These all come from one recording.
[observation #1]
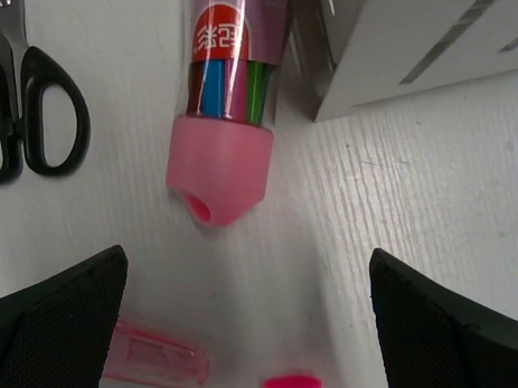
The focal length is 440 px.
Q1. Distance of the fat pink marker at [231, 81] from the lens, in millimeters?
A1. 168 mm or so.

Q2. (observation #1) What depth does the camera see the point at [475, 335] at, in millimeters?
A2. Roughly 78 mm.

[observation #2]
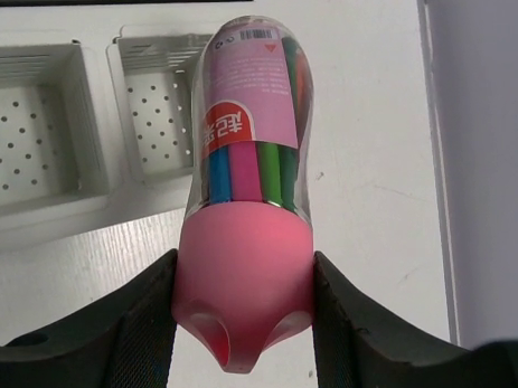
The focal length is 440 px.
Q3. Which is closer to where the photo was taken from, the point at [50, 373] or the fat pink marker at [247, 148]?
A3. The point at [50, 373] is closer to the camera.

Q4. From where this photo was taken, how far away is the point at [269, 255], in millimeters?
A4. 118 mm, roughly.

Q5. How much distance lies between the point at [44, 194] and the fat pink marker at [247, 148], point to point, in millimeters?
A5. My estimate is 228 mm.

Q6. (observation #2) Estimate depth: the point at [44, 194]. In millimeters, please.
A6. It's roughly 304 mm from the lens.

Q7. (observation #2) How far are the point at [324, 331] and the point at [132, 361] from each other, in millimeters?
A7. Just about 47 mm.

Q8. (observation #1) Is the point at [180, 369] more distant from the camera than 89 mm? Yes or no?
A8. Yes

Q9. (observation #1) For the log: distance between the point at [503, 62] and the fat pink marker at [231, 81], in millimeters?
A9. Looks like 110 mm.

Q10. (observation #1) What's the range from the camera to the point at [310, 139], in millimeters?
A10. Approximately 205 mm.

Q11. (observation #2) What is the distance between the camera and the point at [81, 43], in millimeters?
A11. Roughly 213 mm from the viewpoint.

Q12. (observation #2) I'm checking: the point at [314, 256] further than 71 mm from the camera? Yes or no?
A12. Yes

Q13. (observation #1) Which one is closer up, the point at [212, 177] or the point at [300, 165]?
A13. The point at [212, 177] is the nearer one.

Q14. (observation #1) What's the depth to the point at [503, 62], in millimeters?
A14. Roughly 177 mm from the viewpoint.

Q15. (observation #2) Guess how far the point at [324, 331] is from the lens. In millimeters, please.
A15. It's roughly 110 mm from the lens.

